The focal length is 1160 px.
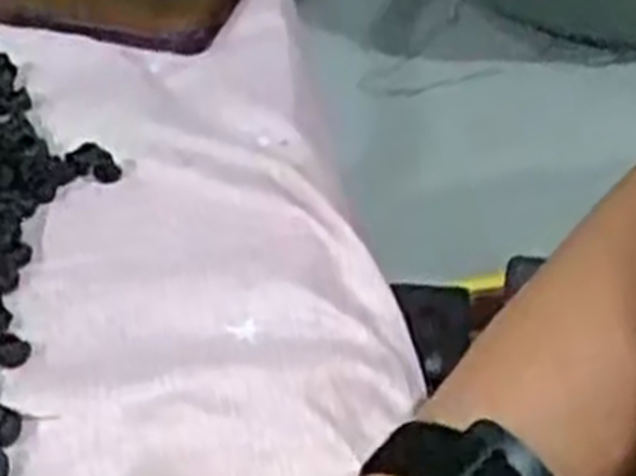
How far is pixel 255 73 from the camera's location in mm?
551

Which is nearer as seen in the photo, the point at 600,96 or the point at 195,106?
the point at 195,106

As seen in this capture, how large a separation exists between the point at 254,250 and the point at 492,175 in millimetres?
873

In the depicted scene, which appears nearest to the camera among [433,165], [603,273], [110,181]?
[603,273]

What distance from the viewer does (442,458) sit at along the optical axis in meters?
0.324

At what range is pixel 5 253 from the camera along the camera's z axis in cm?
47.8

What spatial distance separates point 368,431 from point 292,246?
8.8 centimetres

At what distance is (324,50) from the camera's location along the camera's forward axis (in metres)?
1.355

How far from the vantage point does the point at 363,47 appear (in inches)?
54.09

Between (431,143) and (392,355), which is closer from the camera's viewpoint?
(392,355)

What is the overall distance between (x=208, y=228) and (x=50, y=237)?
6.7cm

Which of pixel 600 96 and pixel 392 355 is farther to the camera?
pixel 600 96

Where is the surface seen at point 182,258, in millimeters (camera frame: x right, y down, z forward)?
(-54, 8, 464)

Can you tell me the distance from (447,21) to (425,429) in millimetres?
1110

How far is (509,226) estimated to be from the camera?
1310 millimetres

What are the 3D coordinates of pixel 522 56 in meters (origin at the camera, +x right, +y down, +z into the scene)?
(0.242, -0.214, 1.365)

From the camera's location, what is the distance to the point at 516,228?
131.5 centimetres

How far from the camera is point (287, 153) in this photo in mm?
501

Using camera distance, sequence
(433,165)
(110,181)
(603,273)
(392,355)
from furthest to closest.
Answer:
(433,165) > (110,181) > (392,355) > (603,273)

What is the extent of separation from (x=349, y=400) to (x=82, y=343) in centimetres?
10.6

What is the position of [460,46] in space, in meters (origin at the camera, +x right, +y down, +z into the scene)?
(0.170, -0.228, 1.379)

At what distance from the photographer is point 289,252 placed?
1.519 ft

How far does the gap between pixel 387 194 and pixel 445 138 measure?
0.101m
